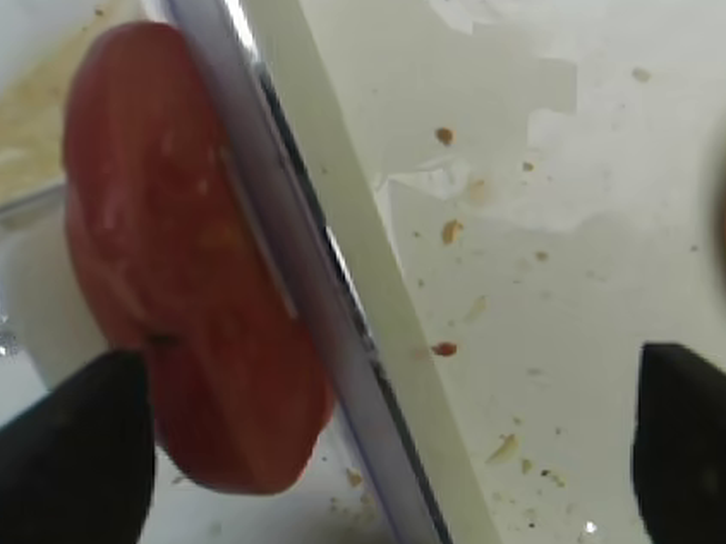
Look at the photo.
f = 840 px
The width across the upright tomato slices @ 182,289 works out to 0.03 metres.
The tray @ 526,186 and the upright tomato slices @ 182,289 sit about 0.09 metres from each other.
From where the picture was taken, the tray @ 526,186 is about 0.20 metres away.
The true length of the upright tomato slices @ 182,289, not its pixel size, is 0.09 metres.
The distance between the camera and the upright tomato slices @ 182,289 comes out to 0.14 metres.
